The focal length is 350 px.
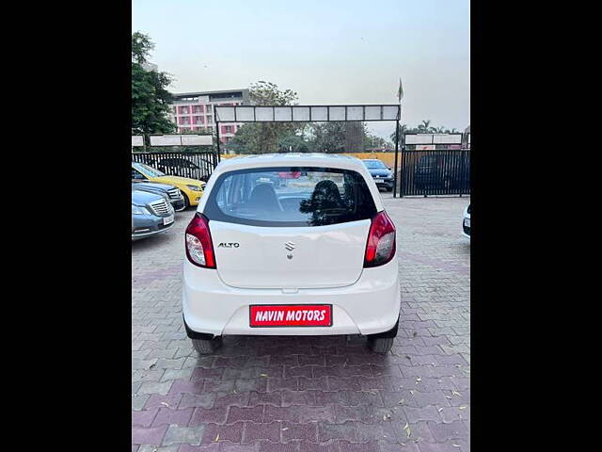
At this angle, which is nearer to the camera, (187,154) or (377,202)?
(377,202)

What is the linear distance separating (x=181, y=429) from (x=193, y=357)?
32.5 inches

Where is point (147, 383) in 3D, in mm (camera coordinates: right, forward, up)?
(-1118, 2555, -1146)

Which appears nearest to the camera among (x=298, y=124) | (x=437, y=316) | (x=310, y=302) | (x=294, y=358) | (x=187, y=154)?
(x=310, y=302)

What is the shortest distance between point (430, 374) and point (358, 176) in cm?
157

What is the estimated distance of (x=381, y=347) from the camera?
110 inches

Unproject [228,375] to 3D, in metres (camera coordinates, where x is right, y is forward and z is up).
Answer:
(-0.55, 2.63, -1.12)

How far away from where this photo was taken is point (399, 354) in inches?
114

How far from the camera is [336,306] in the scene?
2.34m

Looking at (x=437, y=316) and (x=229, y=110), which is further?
(x=229, y=110)

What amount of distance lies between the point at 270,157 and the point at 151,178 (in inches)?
352

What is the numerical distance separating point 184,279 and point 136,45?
26580mm

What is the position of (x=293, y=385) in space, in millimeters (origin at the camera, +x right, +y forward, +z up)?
(-57, 2496, -1133)

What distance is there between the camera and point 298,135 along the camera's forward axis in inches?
1375

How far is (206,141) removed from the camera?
1523cm

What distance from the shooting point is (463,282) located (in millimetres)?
4727

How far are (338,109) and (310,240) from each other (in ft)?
43.5

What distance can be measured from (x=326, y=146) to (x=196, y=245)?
35846 millimetres

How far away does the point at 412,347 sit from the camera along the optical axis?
3012 millimetres

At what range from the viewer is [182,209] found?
33.4 feet

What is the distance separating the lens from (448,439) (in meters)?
2.01

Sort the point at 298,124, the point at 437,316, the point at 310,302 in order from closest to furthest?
the point at 310,302, the point at 437,316, the point at 298,124

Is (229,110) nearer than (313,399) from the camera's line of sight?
No
